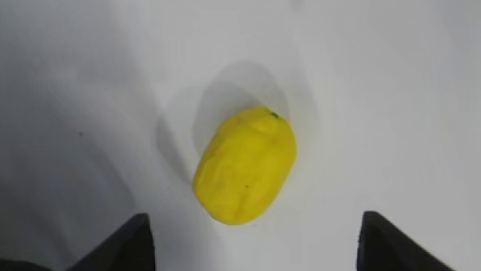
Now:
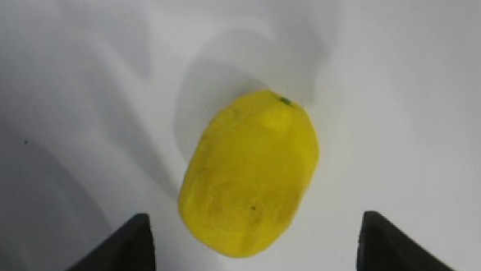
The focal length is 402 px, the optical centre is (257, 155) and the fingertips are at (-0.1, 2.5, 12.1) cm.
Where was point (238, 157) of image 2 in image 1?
[238, 149]
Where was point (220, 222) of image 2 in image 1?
[221, 195]
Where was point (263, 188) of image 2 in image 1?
[255, 172]
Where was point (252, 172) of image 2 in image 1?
[247, 160]
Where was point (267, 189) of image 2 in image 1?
[257, 173]
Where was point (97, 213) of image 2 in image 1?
[127, 193]
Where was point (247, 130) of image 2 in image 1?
[246, 132]
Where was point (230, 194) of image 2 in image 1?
[230, 175]
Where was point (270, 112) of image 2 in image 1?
[263, 121]
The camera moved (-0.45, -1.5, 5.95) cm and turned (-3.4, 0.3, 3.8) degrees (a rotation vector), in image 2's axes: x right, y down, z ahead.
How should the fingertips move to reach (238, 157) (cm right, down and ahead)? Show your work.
Match in image 1: (238, 149)
Lens distortion: small
With the camera's turn undone = (238, 149) rotated by (3.4, -0.3, -3.8) degrees = (235, 126)
Shift in y = 126 - 157 = -31 px
Pixels from centre = 126 - 155 = -29 px
Depth = (focal length * move down - pixels from centre * move ahead) / shift = (402 * (-1.5) - (-29) * 5.95) / (-31) = (-603 - (-172.55)) / (-31) = -430.45 / (-31) = 13.9 cm
Right of the camera = (x - centre x) * depth / focal length = (238 - 257) * 13.9 / 402 = -0.7 cm
Down from the camera = (y - centre y) * depth / focal length = (157 - 155) * 13.9 / 402 = 0.1 cm
From the fingertips = (right, down, depth) - fingertips = (-0.7, 0.1, 13.9) - (-0.1, 2.5, 12.1) = (-0.6, -2.4, 1.8) cm
Between the fingers? no
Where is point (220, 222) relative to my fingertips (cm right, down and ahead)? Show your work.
Match in image 1: (221, 195)
Lens distortion: small
With the camera's turn undone = (221, 195) rotated by (3.4, -0.3, -3.8) degrees = (221, 173)
Shift in y = 173 - 222 = -49 px
Pixels from centre = 173 - 155 = 18 px
Depth = (focal length * move down - pixels from centre * move ahead) / shift = (402 * (-1.5) - 18 * 5.95) / (-49) = (-603 - 107.1) / (-49) = -710.1 / (-49) = 14.5 cm
Right of the camera = (x - centre x) * depth / focal length = (220 - 257) * 14.5 / 402 = -1.3 cm
Down from the camera = (y - centre y) * depth / focal length = (222 - 155) * 14.5 / 402 = 2.4 cm
From the fingertips = (right, down, depth) - fingertips = (-1.3, 2.4, 14.5) - (-0.1, 2.5, 12.1) = (-1.2, -0.1, 2.4) cm
Between the fingers? no
